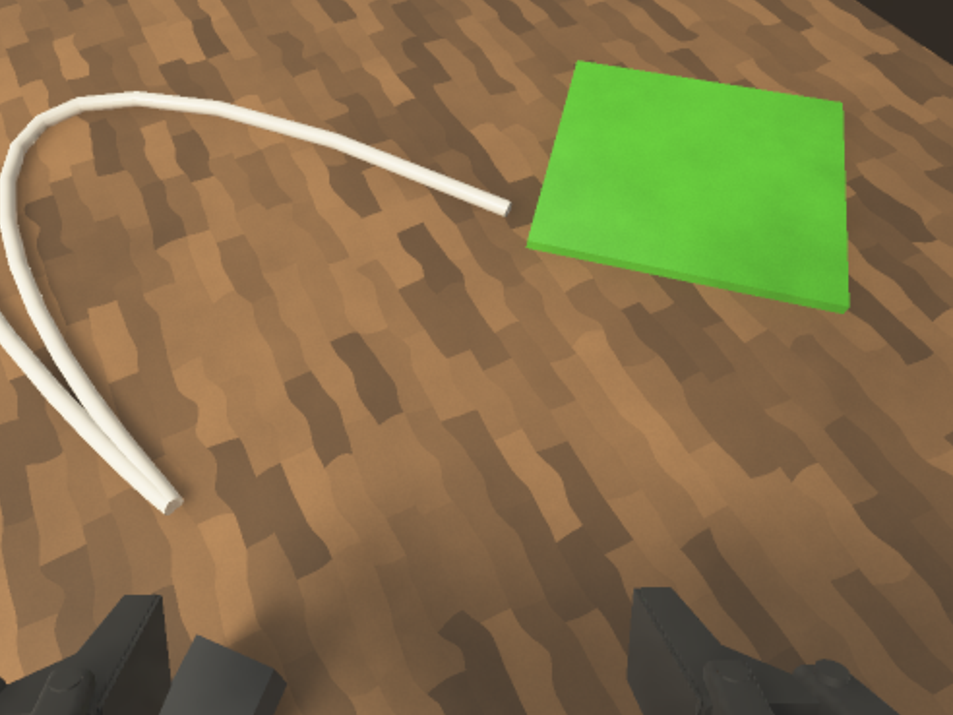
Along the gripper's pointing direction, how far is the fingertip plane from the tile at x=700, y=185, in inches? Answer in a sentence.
In the gripper's forward direction, the gap from the tips to the tile at x=700, y=185 measures 6.0 inches.
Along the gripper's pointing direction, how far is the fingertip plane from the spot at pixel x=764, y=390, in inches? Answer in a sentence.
In the gripper's forward direction, the gap from the tips to the spot at pixel x=764, y=390 measures 3.6 inches.
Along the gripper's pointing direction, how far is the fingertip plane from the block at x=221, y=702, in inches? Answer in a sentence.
In the gripper's forward direction, the gap from the tips to the block at x=221, y=702 measures 0.6 inches.
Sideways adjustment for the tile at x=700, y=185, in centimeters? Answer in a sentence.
The side-to-side move that centers the gripper on the tile at x=700, y=185 is 11.2 centimeters to the right.
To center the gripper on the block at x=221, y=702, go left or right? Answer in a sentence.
To center on the block at x=221, y=702, the arm must translate left.
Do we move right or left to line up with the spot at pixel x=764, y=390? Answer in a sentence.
For alignment with the spot at pixel x=764, y=390, the direction of travel is right.
